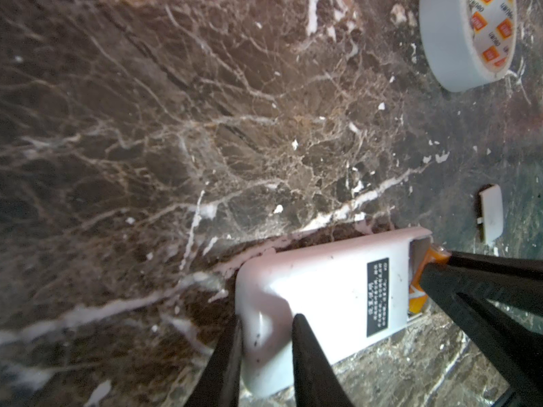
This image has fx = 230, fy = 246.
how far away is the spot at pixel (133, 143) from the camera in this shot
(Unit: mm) 80 millimeters.
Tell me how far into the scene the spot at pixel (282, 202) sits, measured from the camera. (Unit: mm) 112 millimeters.
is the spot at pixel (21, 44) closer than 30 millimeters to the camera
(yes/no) No.
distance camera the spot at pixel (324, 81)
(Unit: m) 0.120 meters.
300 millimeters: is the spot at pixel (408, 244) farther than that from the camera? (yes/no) No.
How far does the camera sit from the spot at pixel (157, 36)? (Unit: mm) 81 millimeters.
